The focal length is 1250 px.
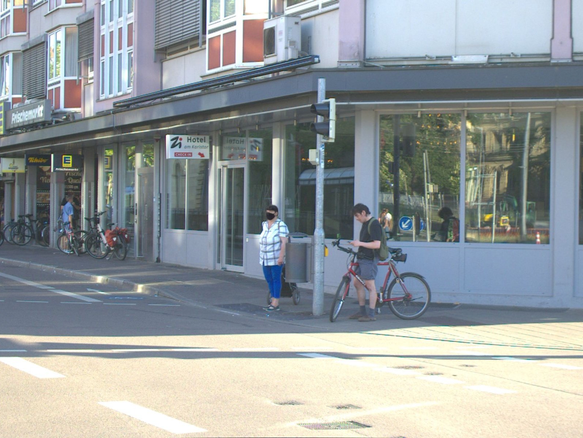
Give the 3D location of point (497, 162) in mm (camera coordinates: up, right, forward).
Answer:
(1228, 4545, 27536)

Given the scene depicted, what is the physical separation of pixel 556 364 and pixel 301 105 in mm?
8771

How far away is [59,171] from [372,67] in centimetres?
2625

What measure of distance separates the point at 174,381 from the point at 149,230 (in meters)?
20.5

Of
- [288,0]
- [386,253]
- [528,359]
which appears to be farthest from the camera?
[288,0]

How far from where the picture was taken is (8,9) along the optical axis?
158 feet

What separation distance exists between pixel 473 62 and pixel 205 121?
7669 millimetres

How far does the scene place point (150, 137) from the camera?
102ft

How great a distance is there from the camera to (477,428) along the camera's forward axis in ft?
29.0

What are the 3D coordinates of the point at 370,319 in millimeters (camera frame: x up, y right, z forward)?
(-1401, 1109, 17561)

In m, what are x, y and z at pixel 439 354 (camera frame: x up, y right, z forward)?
(-1.49, 1.64, 13.83)

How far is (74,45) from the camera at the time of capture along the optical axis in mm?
36270

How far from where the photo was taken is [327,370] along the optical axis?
38.8ft

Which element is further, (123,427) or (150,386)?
(150,386)

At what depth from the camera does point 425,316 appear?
58.5 feet

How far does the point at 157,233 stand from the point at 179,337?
55.2 ft

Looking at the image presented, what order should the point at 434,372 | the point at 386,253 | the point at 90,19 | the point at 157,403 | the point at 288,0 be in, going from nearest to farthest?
the point at 157,403 → the point at 434,372 → the point at 386,253 → the point at 288,0 → the point at 90,19

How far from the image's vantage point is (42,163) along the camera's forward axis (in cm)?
4193

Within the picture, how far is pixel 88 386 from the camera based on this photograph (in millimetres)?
10452

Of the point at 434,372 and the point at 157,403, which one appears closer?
the point at 157,403

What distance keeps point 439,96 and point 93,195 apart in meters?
26.3

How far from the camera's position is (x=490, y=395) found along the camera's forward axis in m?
10.6
